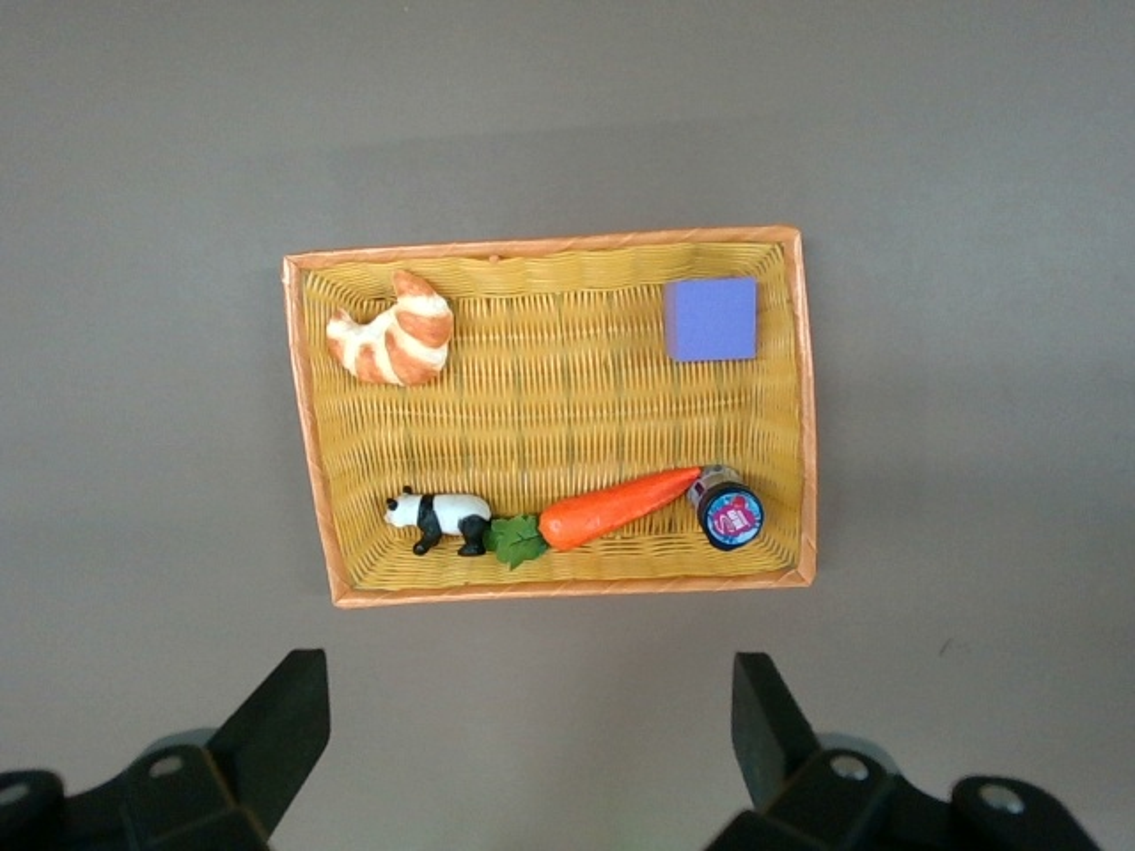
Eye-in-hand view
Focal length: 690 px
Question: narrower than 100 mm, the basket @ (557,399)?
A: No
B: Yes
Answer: A

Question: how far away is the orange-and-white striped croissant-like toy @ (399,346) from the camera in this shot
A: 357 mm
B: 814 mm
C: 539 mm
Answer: C

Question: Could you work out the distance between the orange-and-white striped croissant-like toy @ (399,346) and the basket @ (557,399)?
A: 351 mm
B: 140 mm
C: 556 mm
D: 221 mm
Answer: B

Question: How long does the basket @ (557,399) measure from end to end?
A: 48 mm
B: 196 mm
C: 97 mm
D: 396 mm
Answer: D

